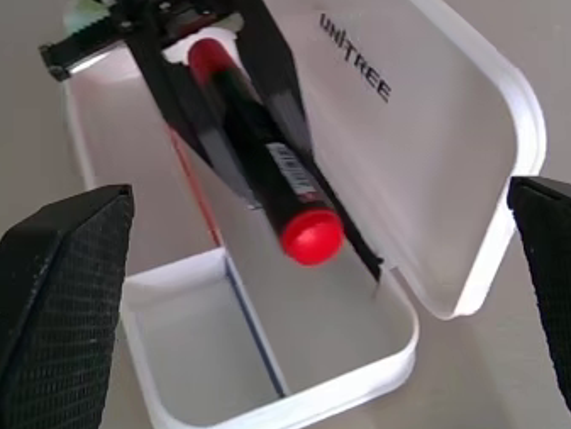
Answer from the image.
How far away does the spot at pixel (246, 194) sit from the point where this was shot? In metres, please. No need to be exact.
It's about 0.21 m away.

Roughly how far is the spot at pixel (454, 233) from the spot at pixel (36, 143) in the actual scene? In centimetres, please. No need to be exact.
Just about 20 cm.

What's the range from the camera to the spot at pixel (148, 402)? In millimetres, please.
Around 201 mm.

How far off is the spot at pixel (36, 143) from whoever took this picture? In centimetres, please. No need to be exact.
The camera is 30 cm from the spot at pixel (36, 143).

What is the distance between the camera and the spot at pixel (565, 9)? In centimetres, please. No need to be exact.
Maybe 35 cm.

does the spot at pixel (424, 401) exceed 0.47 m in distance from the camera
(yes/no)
No

